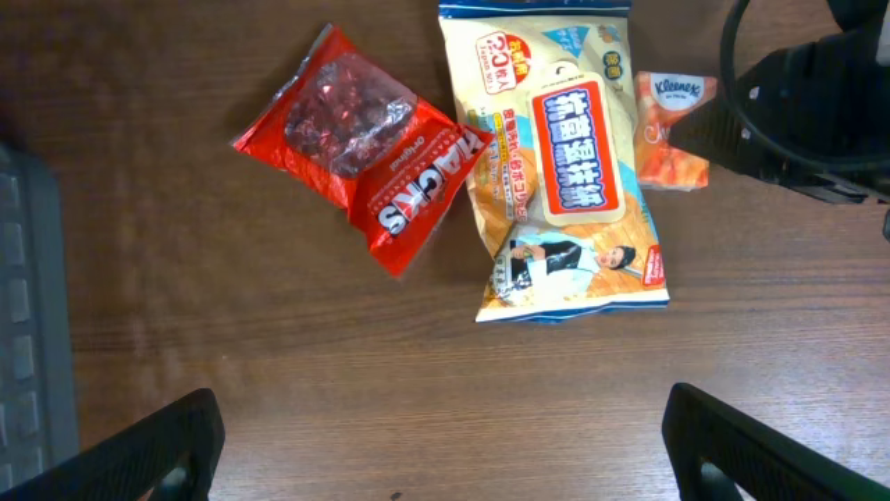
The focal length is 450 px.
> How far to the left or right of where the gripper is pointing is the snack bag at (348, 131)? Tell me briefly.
For the snack bag at (348, 131): 64 mm to the left.
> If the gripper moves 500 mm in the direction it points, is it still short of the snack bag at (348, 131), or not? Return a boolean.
false
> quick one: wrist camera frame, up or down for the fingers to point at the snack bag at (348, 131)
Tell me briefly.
Up.
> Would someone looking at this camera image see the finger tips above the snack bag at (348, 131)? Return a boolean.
False.
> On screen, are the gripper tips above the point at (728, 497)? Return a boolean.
True.
